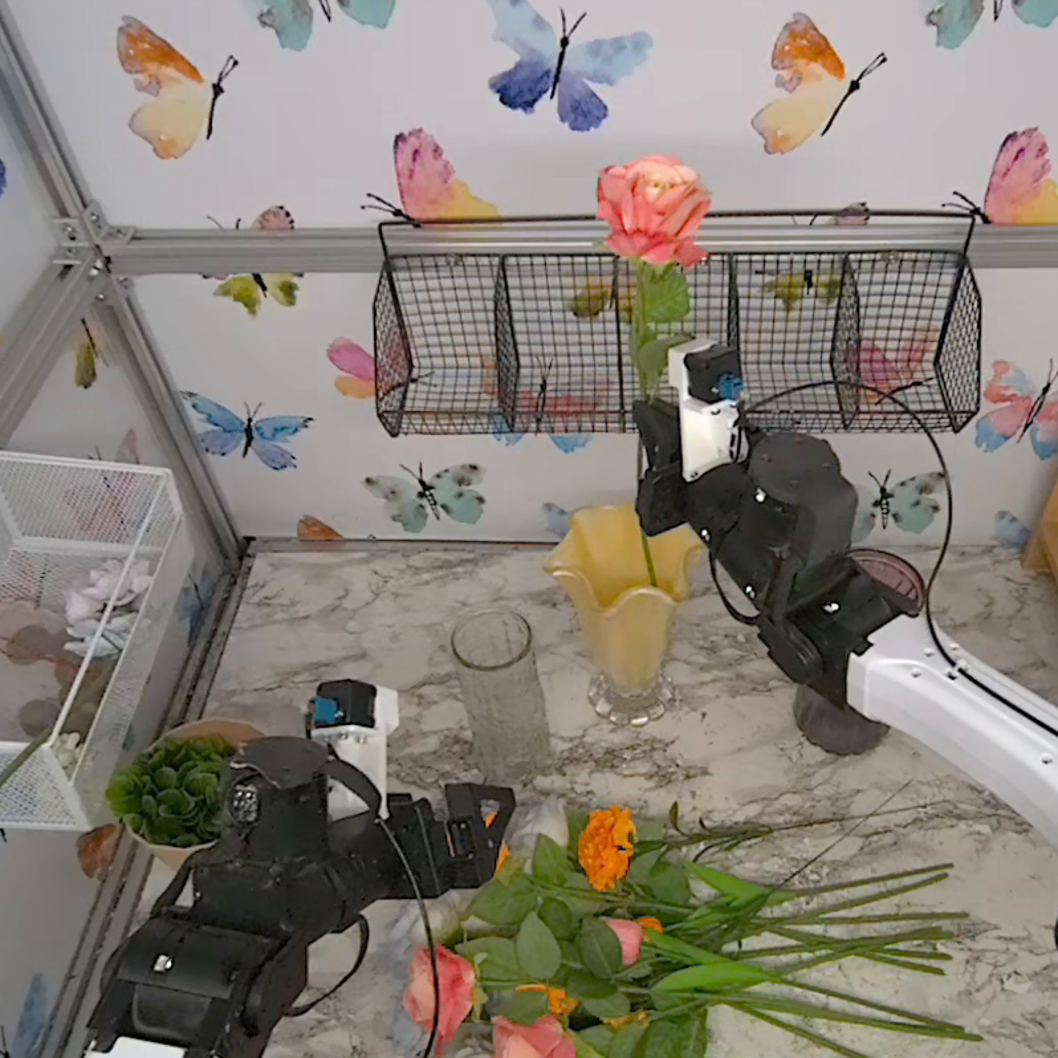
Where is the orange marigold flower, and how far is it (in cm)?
(607, 838), 88.0 cm
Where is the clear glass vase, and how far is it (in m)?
(493, 647), 0.955 m
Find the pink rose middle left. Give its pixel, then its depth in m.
(444, 981), 0.766 m
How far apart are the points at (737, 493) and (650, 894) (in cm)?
39.8
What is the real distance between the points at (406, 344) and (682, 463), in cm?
44.7
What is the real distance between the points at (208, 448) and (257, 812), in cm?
77.8
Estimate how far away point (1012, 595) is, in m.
1.19
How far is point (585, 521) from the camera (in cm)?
95.4
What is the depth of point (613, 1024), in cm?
80.5
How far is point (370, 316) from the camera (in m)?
0.90
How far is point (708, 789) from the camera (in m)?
1.02
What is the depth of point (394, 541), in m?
1.26
